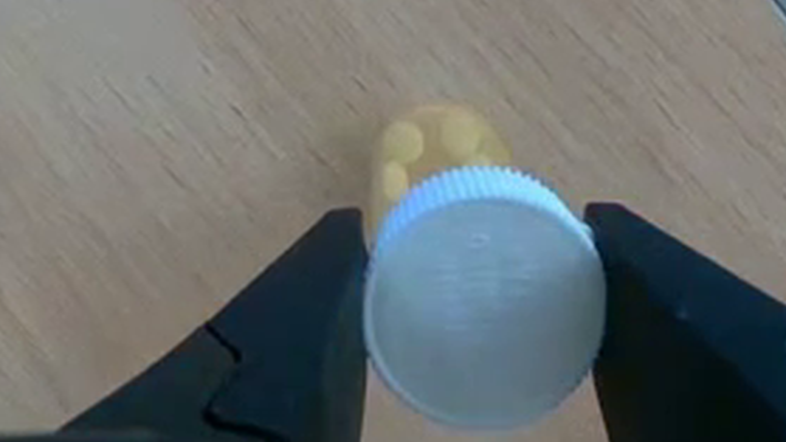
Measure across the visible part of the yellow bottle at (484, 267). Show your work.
Real size ≈ 2.4 cm
Edge pixels: (367, 267), (601, 267)
Size in the image = 601 − 367 = 234 px
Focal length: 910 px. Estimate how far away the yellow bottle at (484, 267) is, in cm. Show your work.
Depth = focal length × real size ÷ size in the image = 910 × 2.4 ÷ 234 = 9.3 cm
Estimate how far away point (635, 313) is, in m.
0.08
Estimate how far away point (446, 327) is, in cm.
8.8
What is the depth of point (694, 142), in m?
0.17
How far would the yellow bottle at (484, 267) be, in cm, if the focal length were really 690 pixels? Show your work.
Depth = focal length × real size ÷ size in the image = 690 × 2.4 ÷ 234 = 7.1 cm
